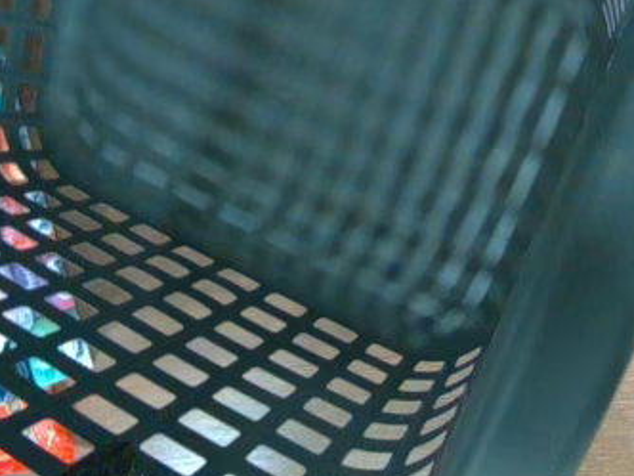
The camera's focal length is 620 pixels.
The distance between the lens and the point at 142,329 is 33.8cm.
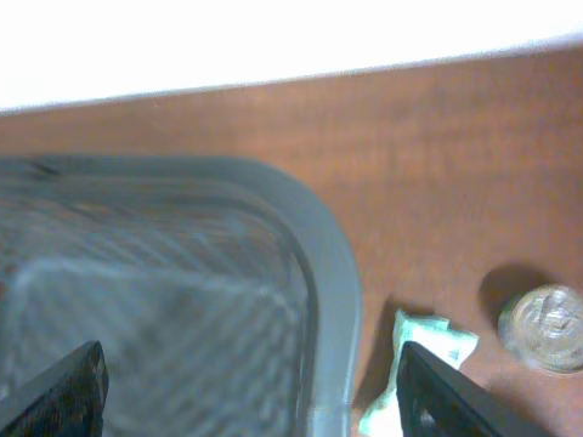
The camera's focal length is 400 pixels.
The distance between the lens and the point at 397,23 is 43.6cm.
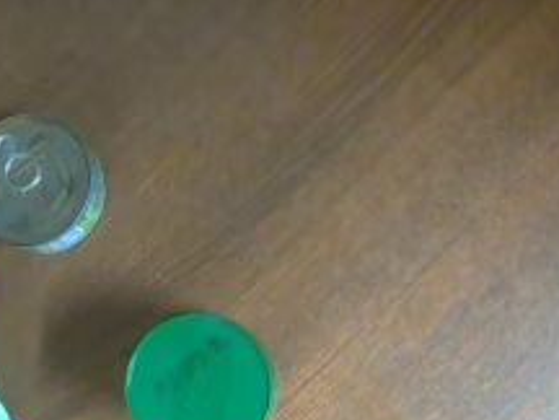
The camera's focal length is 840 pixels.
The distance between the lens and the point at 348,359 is 45.6cm.
